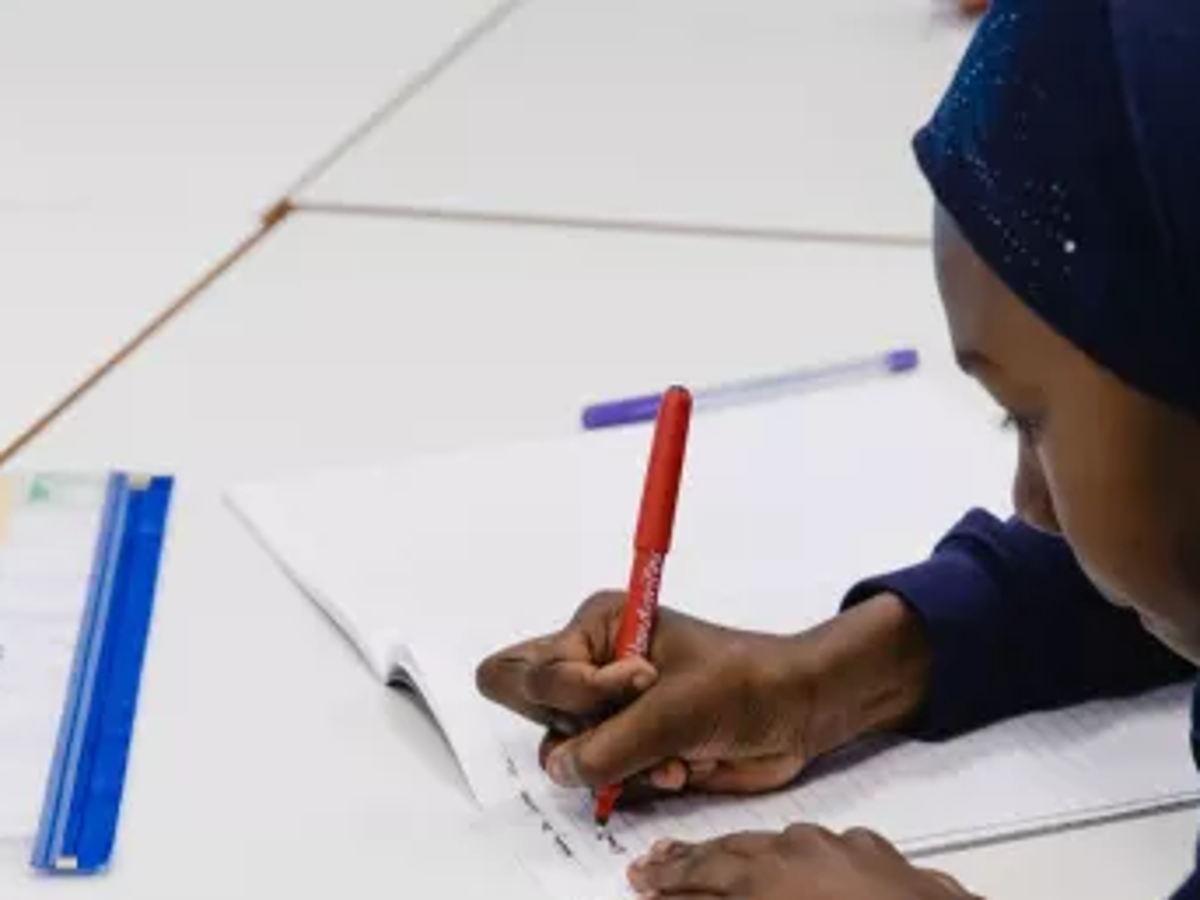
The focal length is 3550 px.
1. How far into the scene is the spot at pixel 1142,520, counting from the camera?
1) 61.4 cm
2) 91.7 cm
2
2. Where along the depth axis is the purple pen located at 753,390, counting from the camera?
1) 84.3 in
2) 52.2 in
2
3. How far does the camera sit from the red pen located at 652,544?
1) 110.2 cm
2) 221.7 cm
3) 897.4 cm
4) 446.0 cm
1
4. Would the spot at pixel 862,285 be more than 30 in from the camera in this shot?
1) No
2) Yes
2
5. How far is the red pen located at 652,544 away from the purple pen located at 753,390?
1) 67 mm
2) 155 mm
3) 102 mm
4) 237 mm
4
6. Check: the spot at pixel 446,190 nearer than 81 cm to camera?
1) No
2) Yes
1
